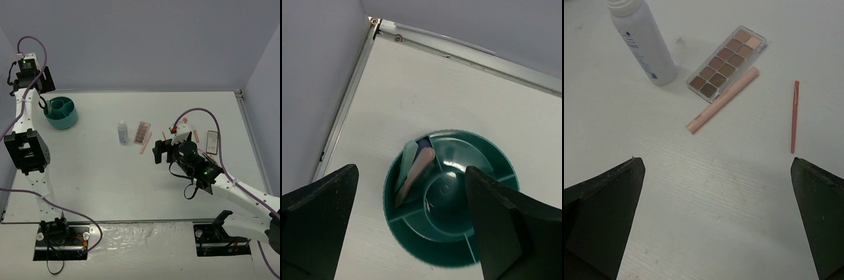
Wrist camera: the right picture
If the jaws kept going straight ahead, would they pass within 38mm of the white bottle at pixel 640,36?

No

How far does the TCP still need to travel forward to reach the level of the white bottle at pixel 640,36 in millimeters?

176mm

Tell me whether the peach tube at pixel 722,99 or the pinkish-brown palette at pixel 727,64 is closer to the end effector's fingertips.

The peach tube

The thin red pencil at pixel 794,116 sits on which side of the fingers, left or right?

Right

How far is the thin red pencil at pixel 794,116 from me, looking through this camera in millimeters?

322mm

